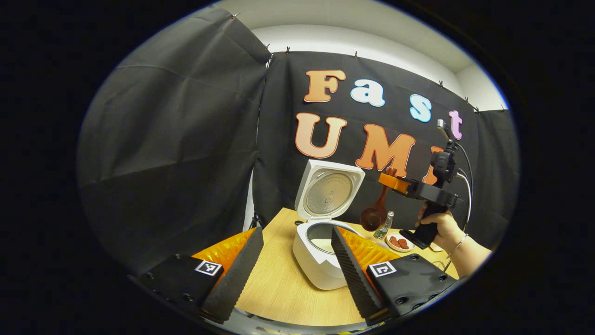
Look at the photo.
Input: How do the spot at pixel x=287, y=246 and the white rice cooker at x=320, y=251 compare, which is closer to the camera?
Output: white rice cooker at x=320, y=251
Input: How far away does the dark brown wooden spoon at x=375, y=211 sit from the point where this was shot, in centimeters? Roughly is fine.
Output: 37
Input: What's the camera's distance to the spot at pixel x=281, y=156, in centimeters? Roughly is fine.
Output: 105
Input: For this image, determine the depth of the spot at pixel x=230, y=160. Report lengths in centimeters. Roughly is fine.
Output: 82
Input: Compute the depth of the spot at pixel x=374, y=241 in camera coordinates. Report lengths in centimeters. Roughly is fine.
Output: 60
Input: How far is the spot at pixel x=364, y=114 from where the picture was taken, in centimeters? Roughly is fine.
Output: 82
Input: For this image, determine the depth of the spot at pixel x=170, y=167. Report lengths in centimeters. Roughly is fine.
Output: 43
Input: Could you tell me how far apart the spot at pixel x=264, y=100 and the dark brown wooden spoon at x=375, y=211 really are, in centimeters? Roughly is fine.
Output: 105
